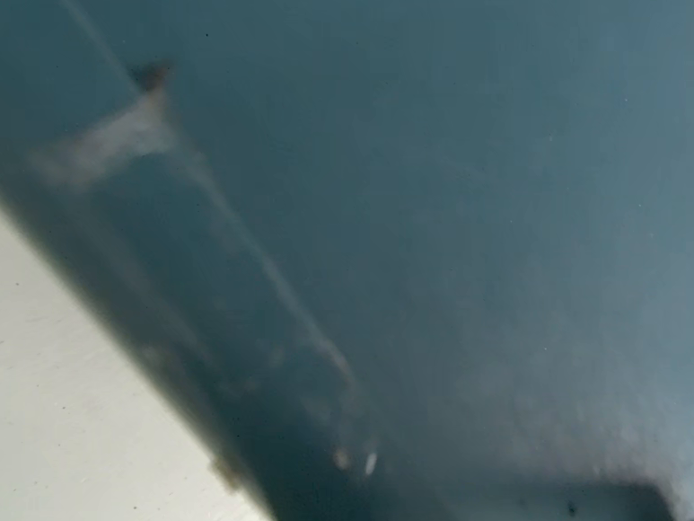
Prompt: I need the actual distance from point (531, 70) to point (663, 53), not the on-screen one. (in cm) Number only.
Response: 3.0

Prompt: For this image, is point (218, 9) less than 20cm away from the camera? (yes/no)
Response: yes

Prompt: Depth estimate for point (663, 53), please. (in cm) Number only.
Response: 9.7

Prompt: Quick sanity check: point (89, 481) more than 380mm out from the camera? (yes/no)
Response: no

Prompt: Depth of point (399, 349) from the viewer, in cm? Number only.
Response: 8.3

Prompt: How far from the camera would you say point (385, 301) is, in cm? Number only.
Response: 8.2

